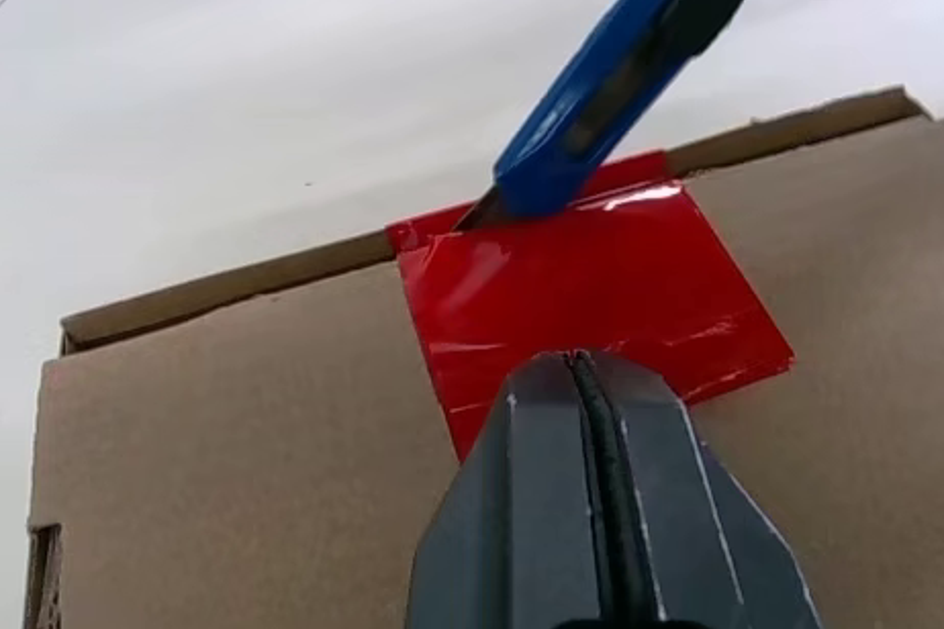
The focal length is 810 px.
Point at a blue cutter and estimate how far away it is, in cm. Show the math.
Position in the image: (640, 45)
Opposite edges: (602, 21), (675, 77)
Size in the image = √((675 − 602)² + (77 − 21)²) = 92 px
True size ≈ 1.3 cm
Distance from the camera = focal length × true size ÷ size in the image = 810 × 1.3 ÷ 92 = 11.4 cm
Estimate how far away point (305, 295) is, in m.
0.119
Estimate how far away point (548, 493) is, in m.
0.069
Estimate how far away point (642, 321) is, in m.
0.109
